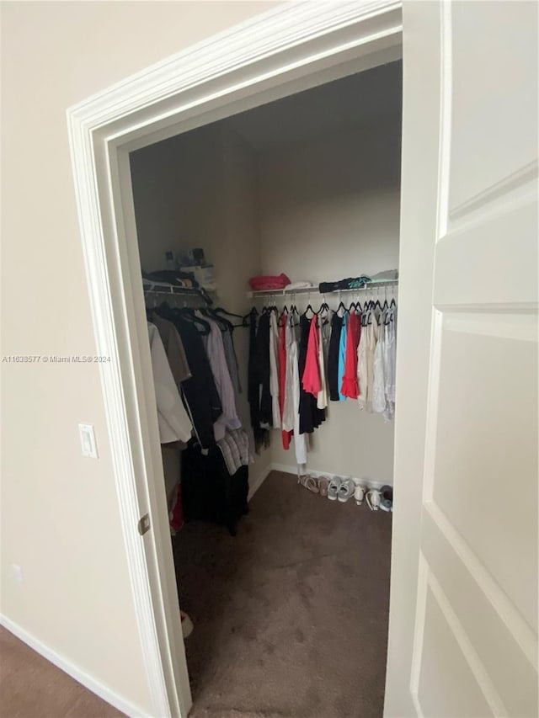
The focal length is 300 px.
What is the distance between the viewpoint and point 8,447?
1229 mm

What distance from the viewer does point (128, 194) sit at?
0.86 meters

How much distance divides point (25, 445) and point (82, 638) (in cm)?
84

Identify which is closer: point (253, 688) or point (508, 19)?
point (508, 19)

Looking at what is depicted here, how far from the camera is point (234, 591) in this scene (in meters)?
1.69

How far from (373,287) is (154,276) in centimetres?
149

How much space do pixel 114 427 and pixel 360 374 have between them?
5.34 ft

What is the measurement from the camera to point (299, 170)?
97.0 inches

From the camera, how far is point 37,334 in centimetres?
100

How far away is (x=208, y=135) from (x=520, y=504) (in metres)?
2.64

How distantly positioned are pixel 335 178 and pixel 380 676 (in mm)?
2968

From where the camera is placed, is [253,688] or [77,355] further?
[253,688]

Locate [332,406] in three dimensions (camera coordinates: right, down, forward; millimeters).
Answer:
(549, 412, 2623)

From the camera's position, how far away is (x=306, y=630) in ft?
4.79

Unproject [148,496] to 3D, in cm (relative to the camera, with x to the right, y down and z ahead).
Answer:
(-38, 43, 95)

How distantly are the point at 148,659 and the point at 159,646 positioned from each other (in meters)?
0.08

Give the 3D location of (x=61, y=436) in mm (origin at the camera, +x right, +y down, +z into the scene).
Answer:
(-712, 266, 1029)

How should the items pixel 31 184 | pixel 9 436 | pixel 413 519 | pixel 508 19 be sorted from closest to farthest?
pixel 508 19
pixel 413 519
pixel 31 184
pixel 9 436

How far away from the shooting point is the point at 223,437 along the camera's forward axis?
6.66ft

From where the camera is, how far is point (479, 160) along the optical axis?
41cm

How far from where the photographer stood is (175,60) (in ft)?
2.03

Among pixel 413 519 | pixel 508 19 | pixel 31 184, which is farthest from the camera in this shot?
pixel 31 184

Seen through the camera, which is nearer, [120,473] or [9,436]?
[120,473]
